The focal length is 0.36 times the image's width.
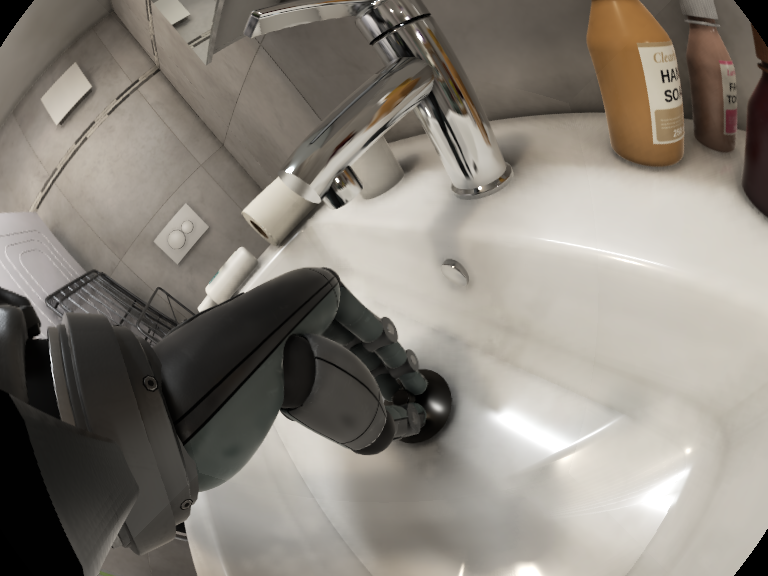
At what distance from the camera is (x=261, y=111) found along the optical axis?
58.6cm

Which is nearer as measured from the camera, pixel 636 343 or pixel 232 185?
pixel 636 343

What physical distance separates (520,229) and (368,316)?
102mm

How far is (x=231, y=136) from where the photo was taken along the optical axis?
0.89 metres

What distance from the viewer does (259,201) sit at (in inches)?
12.78

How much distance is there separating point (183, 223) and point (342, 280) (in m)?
1.15

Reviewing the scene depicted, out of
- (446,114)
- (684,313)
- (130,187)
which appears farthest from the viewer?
(130,187)

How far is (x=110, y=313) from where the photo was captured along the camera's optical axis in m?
0.69

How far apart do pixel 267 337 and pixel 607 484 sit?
196 mm

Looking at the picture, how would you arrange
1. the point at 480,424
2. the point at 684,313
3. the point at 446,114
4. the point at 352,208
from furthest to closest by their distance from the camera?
the point at 352,208, the point at 480,424, the point at 446,114, the point at 684,313

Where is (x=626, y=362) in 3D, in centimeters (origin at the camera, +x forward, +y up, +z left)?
(11.1, -4.4, -14.2)

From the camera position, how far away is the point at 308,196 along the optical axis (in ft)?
0.40

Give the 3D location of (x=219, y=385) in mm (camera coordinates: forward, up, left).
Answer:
(55, -23, 40)

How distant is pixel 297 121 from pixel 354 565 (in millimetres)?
745

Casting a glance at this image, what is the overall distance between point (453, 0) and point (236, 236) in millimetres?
1349

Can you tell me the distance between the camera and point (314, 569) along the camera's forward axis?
11.5cm

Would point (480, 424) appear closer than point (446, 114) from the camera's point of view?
No

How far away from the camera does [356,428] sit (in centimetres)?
9.5

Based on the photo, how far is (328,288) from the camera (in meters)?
0.12

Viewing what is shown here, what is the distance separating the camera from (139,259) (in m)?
0.94

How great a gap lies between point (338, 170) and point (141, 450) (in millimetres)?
120

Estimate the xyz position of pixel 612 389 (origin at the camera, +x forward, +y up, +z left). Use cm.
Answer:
(12.1, -6.4, -14.3)

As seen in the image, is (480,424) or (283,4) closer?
(283,4)
